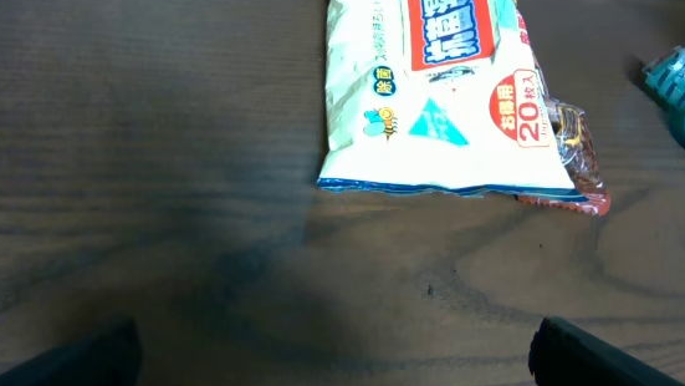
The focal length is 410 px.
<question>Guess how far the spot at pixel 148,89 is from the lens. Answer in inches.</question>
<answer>7.6 inches</answer>
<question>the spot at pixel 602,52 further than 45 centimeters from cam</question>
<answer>No</answer>
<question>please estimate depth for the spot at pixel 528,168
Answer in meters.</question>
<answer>0.197 meters</answer>
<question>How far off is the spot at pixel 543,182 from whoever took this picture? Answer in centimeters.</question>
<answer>20.0 centimeters</answer>
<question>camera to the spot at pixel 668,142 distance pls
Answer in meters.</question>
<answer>0.300 meters</answer>
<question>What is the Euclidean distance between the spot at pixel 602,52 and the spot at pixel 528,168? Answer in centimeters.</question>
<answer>19.9 centimeters</answer>
